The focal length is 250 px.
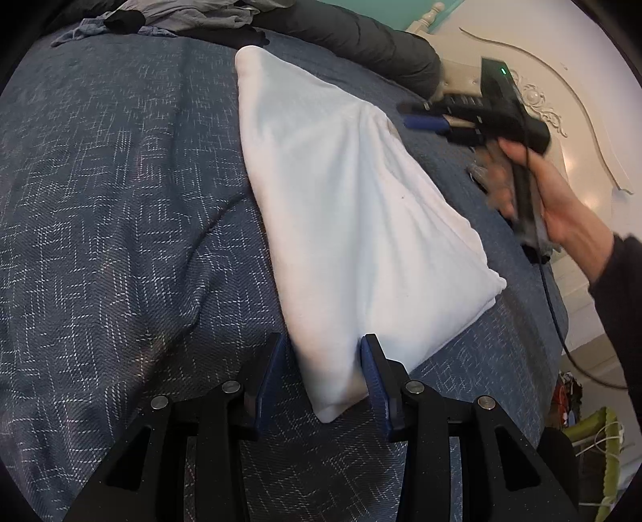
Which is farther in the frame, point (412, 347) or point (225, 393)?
point (412, 347)

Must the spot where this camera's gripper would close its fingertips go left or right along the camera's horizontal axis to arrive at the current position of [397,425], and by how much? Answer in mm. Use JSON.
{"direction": "right", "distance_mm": 23}

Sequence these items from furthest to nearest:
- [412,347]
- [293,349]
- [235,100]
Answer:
[235,100]
[412,347]
[293,349]

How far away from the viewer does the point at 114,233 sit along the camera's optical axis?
0.084 metres

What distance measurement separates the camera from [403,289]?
153 millimetres

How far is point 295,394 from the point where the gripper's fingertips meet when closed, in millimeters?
35

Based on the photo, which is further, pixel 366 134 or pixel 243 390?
pixel 366 134

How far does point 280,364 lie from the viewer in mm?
98

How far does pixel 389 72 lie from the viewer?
2.153 feet

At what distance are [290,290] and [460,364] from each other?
0.517ft

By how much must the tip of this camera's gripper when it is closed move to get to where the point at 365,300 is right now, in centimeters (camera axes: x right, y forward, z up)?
(2.5, 0.5, 2.0)

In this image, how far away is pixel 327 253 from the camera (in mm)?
130

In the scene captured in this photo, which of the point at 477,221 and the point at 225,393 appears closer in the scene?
the point at 225,393

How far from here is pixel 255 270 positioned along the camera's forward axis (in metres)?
0.127

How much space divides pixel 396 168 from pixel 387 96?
503mm

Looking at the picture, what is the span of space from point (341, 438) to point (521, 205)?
0.274 metres

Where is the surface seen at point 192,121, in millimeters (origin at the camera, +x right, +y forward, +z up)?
(-92, 137, 110)

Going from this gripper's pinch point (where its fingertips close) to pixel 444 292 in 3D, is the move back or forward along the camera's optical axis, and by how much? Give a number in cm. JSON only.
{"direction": "forward", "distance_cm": 4.0}

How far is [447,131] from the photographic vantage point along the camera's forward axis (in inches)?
9.01

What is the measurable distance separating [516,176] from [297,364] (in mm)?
280

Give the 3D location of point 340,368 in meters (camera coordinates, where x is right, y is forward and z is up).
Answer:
(0.009, 0.111, -0.045)

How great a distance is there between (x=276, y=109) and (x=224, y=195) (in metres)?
0.100

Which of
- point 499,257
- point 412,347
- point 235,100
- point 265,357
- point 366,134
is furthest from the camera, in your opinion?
point 499,257

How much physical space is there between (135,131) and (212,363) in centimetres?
15.2

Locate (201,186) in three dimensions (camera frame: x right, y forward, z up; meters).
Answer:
(-0.067, 0.122, 0.049)

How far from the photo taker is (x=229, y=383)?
0.074 metres

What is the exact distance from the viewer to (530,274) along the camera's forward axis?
39.6 centimetres
